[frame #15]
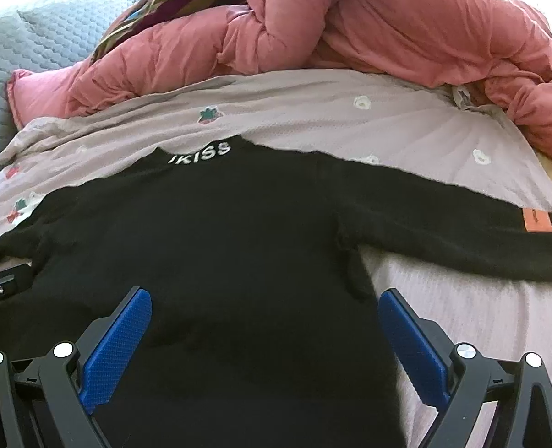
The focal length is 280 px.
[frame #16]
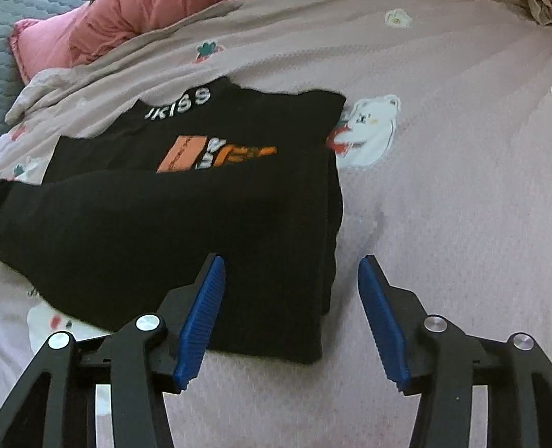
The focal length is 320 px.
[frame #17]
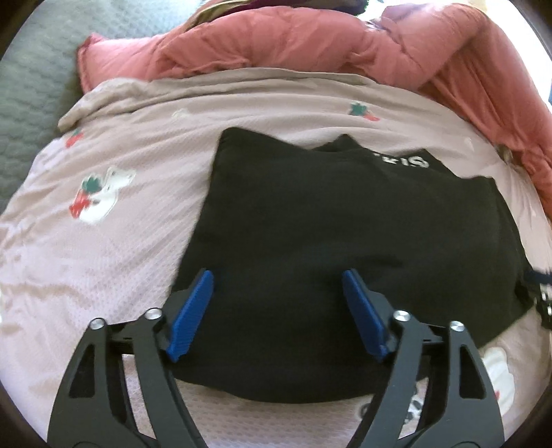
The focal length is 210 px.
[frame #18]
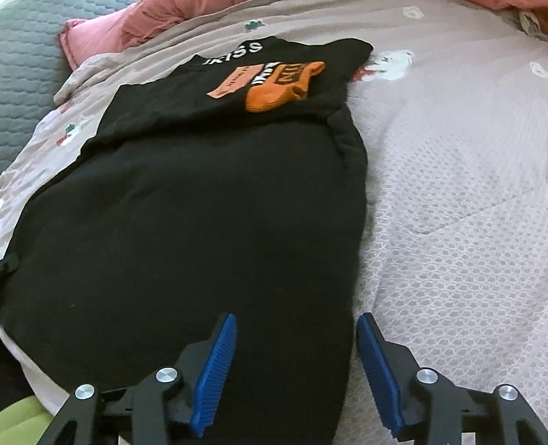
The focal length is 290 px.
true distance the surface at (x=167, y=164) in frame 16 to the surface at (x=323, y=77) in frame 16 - 17.9 cm
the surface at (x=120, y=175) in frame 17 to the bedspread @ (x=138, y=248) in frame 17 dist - 12.0 cm
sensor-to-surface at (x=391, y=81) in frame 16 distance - 26.2 cm
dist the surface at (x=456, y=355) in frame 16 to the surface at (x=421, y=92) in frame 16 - 24.6 cm
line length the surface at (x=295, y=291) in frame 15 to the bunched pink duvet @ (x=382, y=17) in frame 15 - 52.2 cm
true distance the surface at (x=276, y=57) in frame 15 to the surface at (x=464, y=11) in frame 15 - 37.6 cm
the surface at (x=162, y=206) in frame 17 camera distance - 17.9 cm
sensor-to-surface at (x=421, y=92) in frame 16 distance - 24.1 cm
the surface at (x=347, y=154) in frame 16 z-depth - 23.7 cm
